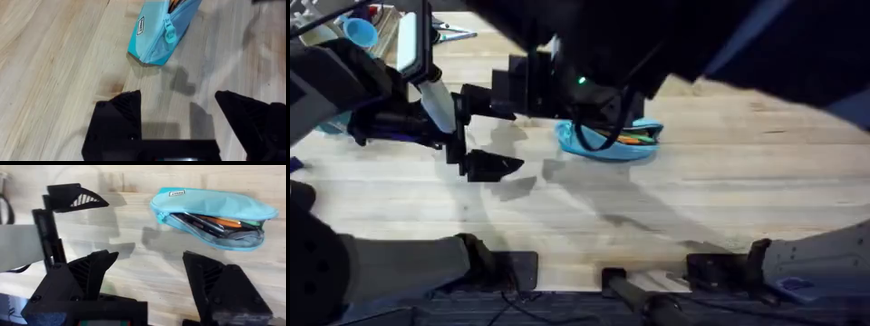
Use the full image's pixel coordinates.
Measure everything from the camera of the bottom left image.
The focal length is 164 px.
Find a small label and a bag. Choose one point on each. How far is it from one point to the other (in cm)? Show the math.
Small label: pixel (176, 193), depth ≈ 33.5 cm
Bag: pixel (214, 205), depth ≈ 29.4 cm
Difference in the image plane ≈ 7.0 cm
Depth difference = 33.5 − 29.4 = 4.1 cm
Straight-line distance = √(difference in the image plane² + depth difference²) = √(7.0² + 4.1²) = 8.1 cm
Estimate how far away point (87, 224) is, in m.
0.451
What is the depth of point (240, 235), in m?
0.316
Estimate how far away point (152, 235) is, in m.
0.412
